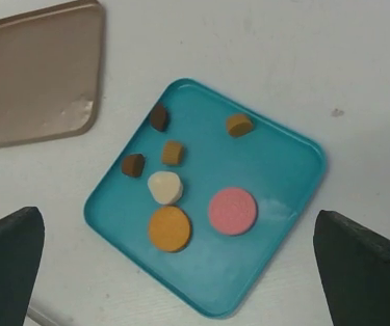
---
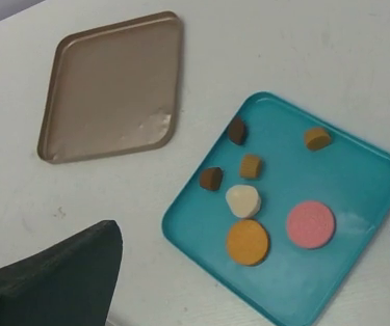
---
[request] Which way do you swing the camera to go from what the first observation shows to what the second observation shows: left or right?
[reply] left
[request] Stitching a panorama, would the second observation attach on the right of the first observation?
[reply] no
